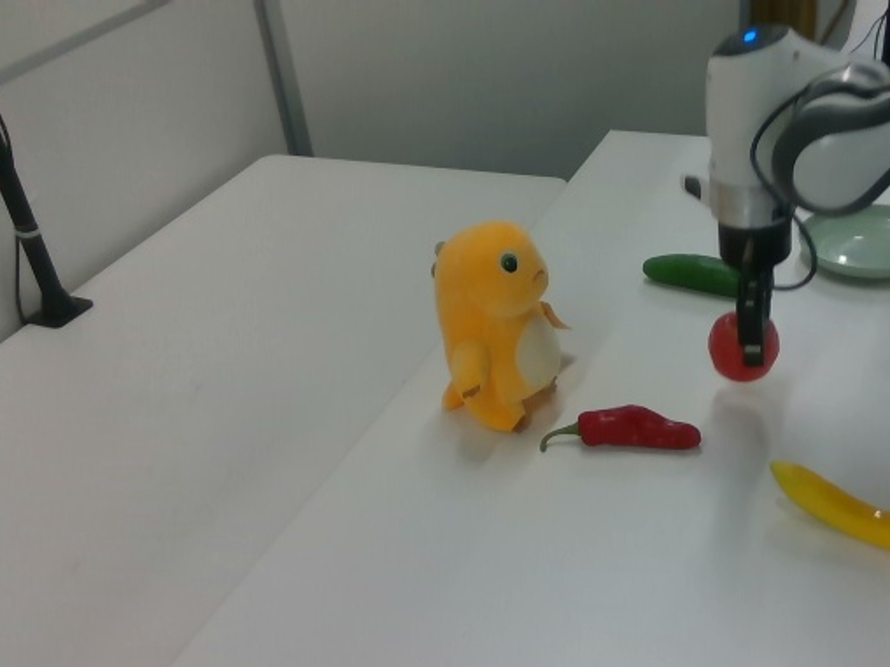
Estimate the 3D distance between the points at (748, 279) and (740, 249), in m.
0.035
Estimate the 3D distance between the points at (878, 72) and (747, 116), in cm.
12.3
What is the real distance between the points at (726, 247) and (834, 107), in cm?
22.4
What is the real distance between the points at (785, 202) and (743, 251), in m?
0.066
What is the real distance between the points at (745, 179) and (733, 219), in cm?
4.7
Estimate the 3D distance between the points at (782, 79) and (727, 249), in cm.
18.8
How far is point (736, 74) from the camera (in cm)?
97.1
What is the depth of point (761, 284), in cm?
110.7
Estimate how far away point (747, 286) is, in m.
1.111
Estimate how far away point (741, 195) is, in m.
1.041
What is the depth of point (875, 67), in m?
0.976
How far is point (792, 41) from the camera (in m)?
0.969
